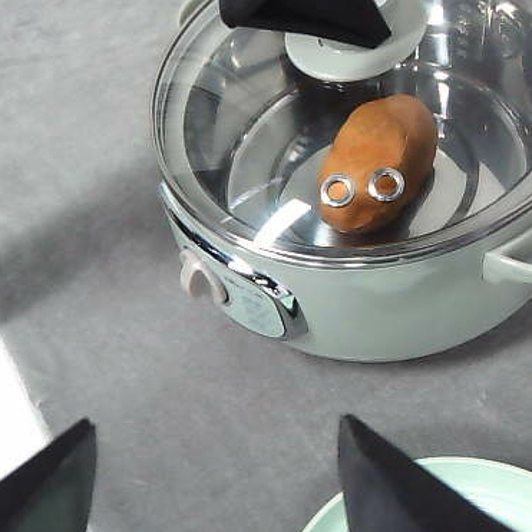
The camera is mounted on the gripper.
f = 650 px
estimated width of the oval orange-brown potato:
6.1 cm
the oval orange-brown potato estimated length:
9.0 cm
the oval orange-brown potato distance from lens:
36.6 cm
